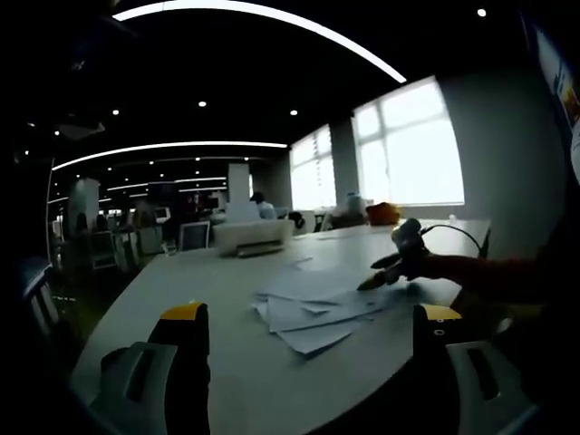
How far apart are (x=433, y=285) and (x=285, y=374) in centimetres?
39.4

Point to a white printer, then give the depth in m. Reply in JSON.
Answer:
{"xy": [254, 237], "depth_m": 0.966}

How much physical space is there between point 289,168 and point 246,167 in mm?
1726

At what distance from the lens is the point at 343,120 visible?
10.678 feet

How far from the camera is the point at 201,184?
5.545m

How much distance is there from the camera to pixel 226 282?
526 millimetres

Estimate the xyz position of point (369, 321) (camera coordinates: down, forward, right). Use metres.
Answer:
(0.186, 0.296, 0.110)

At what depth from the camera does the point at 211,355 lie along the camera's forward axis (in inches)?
8.08

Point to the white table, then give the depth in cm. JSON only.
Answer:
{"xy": [217, 362], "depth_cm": 19.2}

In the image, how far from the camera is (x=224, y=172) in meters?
5.954

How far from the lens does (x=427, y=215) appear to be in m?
2.173

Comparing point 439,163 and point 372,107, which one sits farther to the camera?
point 372,107

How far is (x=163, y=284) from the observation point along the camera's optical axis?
1.530ft

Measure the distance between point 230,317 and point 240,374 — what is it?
0.544 ft

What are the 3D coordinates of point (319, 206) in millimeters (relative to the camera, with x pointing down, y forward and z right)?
(-268, 4330, 258)

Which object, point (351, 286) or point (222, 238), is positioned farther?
point (222, 238)

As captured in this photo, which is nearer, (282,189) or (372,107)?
(372,107)

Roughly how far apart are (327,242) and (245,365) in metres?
0.908

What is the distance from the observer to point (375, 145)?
2815 millimetres
